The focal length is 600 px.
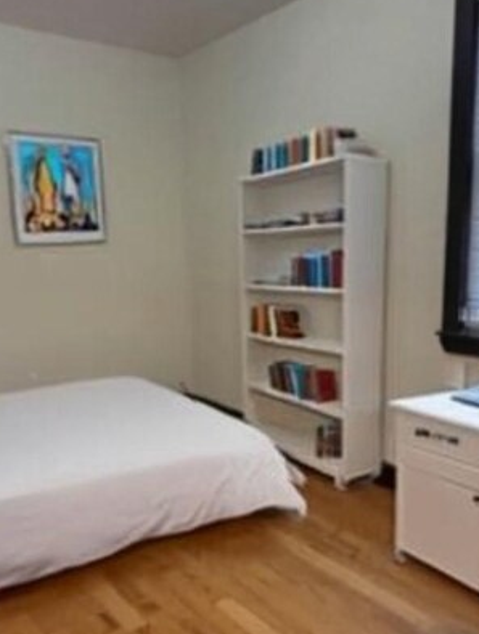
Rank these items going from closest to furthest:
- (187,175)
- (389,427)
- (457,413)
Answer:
1. (457,413)
2. (389,427)
3. (187,175)

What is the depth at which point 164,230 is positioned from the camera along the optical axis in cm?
431

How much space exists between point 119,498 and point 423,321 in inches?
63.3

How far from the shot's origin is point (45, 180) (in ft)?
12.3

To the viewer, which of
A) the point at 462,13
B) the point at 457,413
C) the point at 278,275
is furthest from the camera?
the point at 278,275

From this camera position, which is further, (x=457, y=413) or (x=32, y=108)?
(x=32, y=108)

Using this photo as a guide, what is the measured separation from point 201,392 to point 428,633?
9.32ft

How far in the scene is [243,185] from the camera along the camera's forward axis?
3.52m

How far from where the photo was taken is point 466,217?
103 inches

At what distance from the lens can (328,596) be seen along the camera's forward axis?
206 centimetres

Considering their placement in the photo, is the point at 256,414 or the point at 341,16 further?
the point at 256,414

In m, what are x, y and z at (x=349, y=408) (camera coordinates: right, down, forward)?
(0.55, 0.47, 2.96)

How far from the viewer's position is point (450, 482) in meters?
2.06

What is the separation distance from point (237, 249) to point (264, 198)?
44cm

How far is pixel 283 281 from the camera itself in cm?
346

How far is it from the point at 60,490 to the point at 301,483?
1.29 meters

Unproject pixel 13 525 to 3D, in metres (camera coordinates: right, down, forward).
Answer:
(-0.77, 0.72, 2.01)

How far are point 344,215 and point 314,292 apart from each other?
47cm

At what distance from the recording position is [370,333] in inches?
117

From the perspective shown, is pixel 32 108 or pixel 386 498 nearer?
pixel 386 498

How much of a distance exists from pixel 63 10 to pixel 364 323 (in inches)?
93.2

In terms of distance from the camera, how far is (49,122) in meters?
3.75

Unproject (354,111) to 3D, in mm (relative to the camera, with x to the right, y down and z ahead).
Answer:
(583, -1028, 3080)
